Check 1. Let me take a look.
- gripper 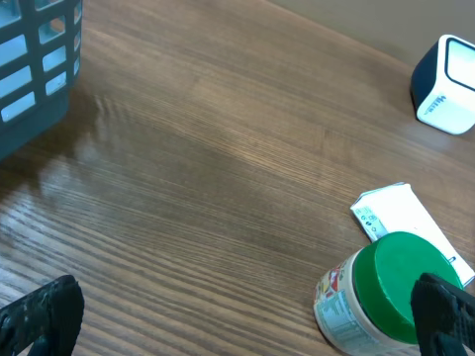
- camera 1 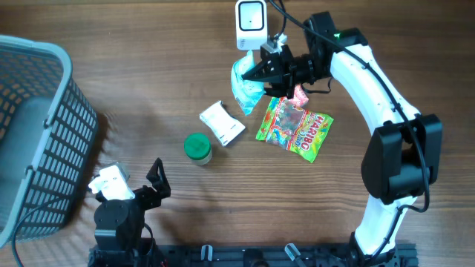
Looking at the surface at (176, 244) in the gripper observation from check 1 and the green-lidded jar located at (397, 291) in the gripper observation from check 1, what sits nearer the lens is the green-lidded jar located at (397, 291) in the gripper observation from check 1.
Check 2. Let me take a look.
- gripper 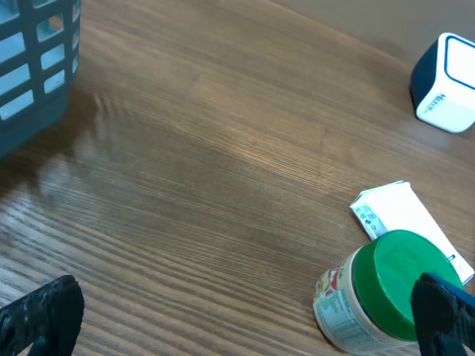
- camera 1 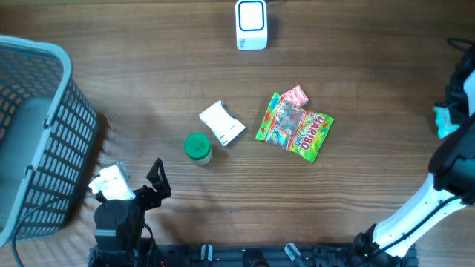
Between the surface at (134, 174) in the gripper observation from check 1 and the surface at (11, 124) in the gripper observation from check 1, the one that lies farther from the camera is the surface at (134, 174) in the gripper observation from check 1.
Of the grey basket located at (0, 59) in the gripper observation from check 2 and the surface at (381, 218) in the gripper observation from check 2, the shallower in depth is the grey basket located at (0, 59) in the gripper observation from check 2.
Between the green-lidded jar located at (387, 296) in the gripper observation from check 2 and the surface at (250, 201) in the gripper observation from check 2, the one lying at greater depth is the surface at (250, 201) in the gripper observation from check 2.
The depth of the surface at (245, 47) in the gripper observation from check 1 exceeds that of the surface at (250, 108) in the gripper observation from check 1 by 75 mm.
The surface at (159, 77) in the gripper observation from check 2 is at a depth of 360 mm.
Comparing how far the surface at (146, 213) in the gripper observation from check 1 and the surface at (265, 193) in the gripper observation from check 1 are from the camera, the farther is the surface at (265, 193) in the gripper observation from check 1.
